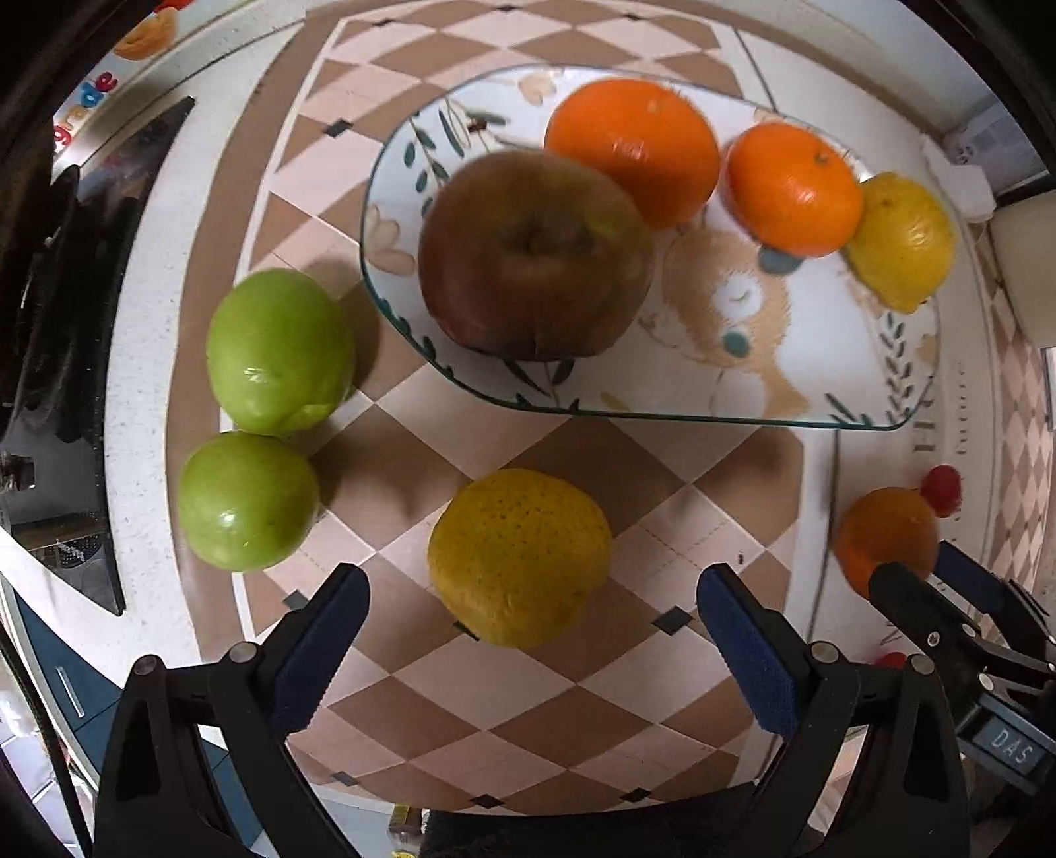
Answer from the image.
Prompt: In the real world, how wide is the yellow fruit @ (522,546) (millimetres)?
Response: 47 mm.

Prompt: What's nearer the camera in this picture, the patterned oval plate @ (742,334) or the yellow fruit @ (522,546)?
Response: The yellow fruit.

